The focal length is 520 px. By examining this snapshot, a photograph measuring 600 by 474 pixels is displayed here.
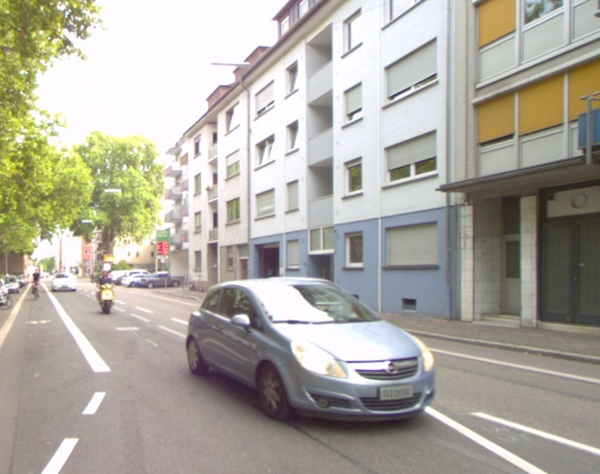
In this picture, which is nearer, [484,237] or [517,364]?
[517,364]

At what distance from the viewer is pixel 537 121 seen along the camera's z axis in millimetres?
15048

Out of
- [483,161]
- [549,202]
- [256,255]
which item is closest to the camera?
[549,202]

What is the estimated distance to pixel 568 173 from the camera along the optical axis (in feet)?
43.0

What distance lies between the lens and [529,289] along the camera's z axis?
14.8 meters

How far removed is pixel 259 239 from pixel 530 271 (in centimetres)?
1616

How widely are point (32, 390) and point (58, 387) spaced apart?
0.38 m

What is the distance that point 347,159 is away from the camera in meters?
21.9

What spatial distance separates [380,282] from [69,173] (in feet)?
96.7

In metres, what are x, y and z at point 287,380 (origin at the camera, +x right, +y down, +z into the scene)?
(-0.19, 1.50, 5.56)

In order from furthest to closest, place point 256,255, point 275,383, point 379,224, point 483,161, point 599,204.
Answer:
1. point 256,255
2. point 379,224
3. point 483,161
4. point 599,204
5. point 275,383

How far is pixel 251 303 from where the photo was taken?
824 centimetres

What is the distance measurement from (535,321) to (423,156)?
20.1ft

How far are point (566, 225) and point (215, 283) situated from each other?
25.7 meters

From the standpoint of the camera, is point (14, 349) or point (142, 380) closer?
point (142, 380)

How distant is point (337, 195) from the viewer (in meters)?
22.4

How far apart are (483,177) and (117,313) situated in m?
12.9

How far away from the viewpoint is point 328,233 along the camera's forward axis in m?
23.2

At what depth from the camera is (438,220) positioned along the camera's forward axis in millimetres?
17519

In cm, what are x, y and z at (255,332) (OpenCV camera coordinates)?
(-57, 112, 615)

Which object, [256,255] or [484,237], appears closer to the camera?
[484,237]

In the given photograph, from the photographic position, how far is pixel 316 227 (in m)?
23.8

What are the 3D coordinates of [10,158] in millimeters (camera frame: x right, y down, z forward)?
(-14818, -4187, 24211)
